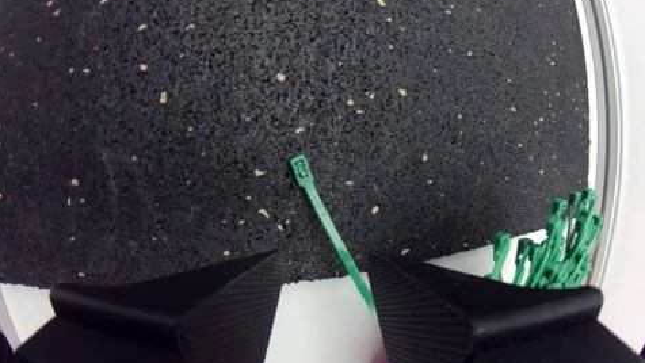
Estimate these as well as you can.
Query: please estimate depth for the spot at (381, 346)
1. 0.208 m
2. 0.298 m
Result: 1
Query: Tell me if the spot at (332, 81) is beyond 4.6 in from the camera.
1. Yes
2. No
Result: 1
